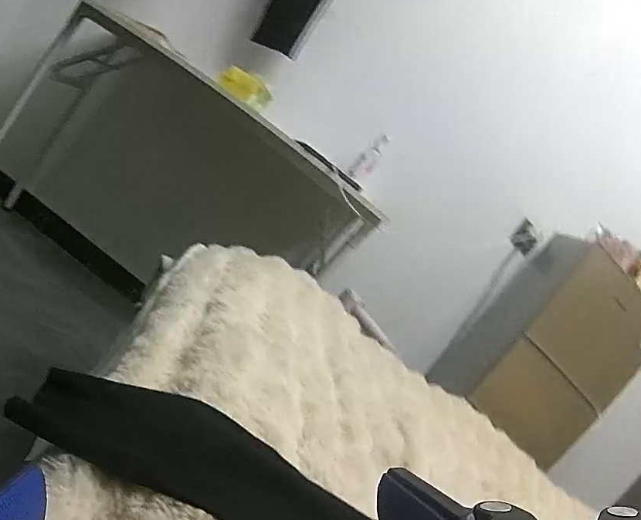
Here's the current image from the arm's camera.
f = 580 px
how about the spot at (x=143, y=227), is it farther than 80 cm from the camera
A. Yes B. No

A

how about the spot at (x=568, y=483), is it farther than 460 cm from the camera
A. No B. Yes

A

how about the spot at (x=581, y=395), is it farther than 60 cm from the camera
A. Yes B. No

A

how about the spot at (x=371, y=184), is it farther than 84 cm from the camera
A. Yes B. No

A

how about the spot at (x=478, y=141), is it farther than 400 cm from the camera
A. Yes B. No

B

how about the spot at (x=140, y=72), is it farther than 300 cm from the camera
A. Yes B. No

B

